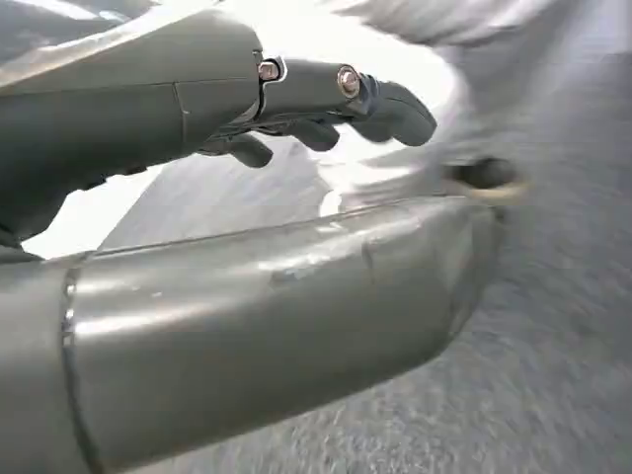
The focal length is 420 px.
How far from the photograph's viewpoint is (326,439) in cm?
75.3

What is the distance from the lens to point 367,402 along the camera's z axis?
766mm

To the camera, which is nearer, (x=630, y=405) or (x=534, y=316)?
(x=630, y=405)

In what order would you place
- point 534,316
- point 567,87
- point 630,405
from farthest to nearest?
point 567,87, point 534,316, point 630,405

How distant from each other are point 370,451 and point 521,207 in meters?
0.59

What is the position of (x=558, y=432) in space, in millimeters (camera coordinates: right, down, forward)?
(354, 285, 612)

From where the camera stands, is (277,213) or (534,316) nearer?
(534,316)

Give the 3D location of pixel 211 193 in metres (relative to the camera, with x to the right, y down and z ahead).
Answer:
(-0.348, -0.146, 1.412)

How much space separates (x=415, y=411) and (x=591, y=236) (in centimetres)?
47.6

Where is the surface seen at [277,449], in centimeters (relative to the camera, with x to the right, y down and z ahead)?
(-7.1, 39.6, 78.1)

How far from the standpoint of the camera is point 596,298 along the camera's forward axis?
28.44 inches

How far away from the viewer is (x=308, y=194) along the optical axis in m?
1.22

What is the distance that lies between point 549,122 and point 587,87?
176 millimetres

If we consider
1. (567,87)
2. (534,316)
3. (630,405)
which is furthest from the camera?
(567,87)

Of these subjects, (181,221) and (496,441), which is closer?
(496,441)

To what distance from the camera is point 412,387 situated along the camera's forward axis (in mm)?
750

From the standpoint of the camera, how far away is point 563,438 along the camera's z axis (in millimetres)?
603

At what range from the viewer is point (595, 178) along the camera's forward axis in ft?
2.95

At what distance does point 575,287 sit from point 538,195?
254 millimetres

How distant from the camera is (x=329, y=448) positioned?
0.74 m

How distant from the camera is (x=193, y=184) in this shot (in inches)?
59.09

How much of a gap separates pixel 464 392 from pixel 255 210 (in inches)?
30.30

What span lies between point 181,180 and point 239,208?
38.7 centimetres
